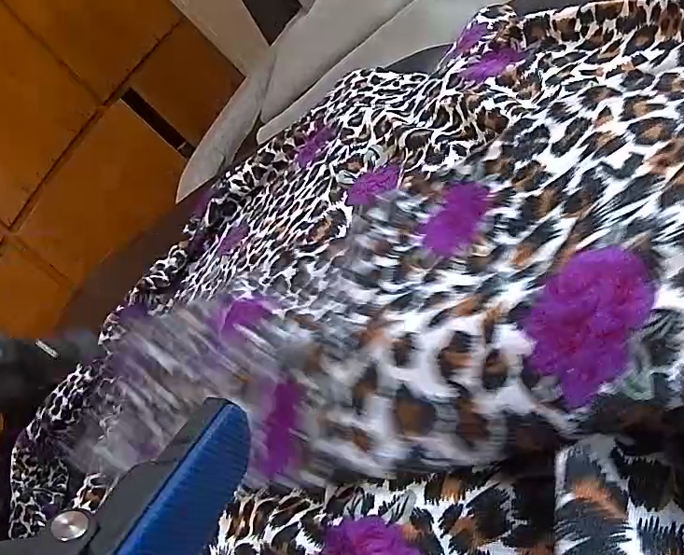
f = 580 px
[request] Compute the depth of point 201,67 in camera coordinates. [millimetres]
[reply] The z-distance from the camera to point 201,67 is 1402 millimetres.
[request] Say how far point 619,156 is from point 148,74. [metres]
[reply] The distance separating point 619,156 and point 148,74 is roughly 1.350 metres.
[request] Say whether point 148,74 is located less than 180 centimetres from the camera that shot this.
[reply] Yes
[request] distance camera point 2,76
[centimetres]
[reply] Measured from the camera, point 2,76 is 103.1 centimetres away.
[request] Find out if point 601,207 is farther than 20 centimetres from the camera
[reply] No
